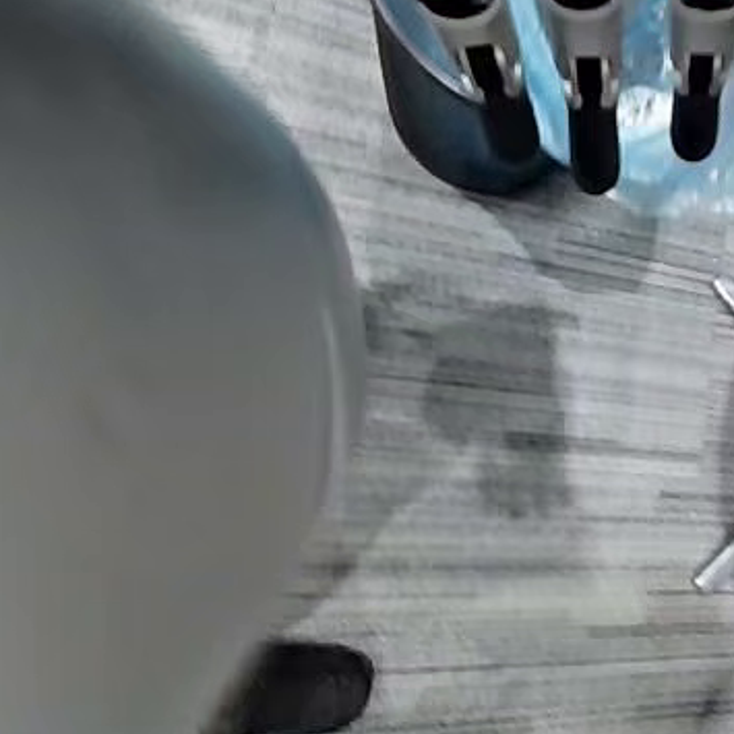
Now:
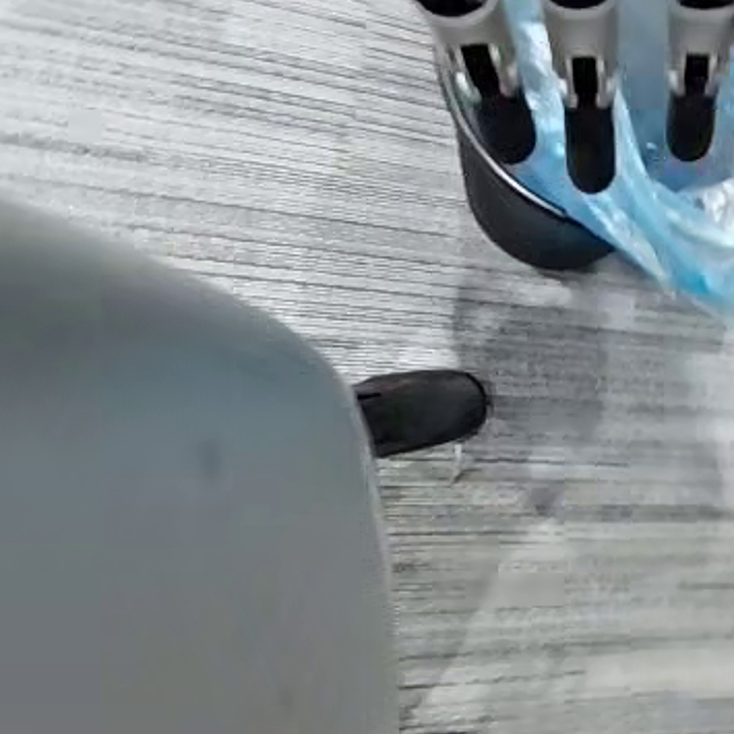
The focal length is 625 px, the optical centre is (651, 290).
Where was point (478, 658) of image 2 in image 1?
[367, 572]
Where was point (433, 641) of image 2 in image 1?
[322, 552]
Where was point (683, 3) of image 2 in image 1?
on the gripper
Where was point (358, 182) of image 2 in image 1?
[274, 80]
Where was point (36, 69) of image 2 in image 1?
out of view
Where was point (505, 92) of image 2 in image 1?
on the gripper
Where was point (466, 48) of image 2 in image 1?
on the gripper
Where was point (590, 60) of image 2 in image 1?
on the gripper
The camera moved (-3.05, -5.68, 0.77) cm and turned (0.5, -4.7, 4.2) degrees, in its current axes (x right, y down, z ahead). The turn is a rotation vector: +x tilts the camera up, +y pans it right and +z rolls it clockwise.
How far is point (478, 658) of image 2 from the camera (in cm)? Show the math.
Same point in image 1: (367, 572)
Lens distortion: small
Without the rotation = (367, 572) rotated by (-0.5, 4.7, -4.2) degrees = (446, 587)
Shift in y = 587 - 658 = -71 px
Pixels from centre = 587 - 290 = 297 px
Depth = (focal length * move down - pixels from centre * move ahead) / shift = (625 * (-5.68) - 297 * 0.77) / (-71) = (-3550 - 228.69) / (-71) = -3778.69 / (-71) = 53.2 cm
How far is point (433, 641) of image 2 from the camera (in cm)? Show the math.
Same point in image 1: (322, 552)
Lens distortion: small
Without the rotation = (322, 552) rotated by (-0.5, 4.7, -4.2) degrees = (403, 569)
Shift in y = 569 - 641 = -72 px
Pixels from centre = 569 - 290 = 279 px
Depth = (focal length * move down - pixels from centre * move ahead) / shift = (625 * (-5.68) - 279 * 0.77) / (-72) = (-3550 - 214.83) / (-72) = -3764.83 / (-72) = 52.3 cm
